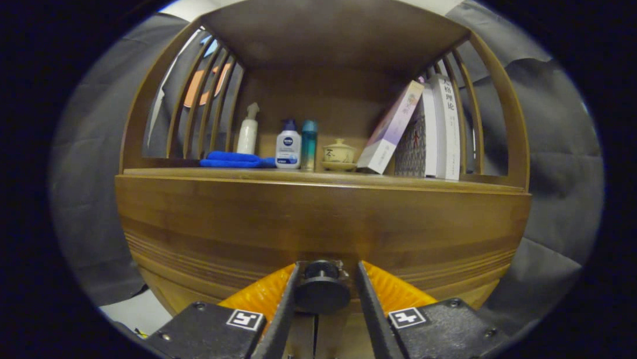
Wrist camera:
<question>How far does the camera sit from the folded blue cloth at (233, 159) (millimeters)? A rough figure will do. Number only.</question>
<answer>330</answer>
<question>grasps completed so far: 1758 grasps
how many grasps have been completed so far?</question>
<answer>1758 grasps have been completed so far.</answer>
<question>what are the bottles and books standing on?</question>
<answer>a brown wooden cabinet shelf</answer>
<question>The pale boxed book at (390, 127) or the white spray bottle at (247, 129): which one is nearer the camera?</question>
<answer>pale boxed book</answer>
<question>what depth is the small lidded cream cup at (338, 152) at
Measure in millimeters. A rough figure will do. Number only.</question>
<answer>385</answer>
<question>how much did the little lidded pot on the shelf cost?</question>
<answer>i can't tell what it cost just from a photo.</answer>
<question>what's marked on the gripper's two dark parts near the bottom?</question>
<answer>each one has a little black-and-white square marker on it.</answer>
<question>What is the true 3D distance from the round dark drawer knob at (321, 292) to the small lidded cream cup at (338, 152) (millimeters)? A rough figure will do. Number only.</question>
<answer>325</answer>
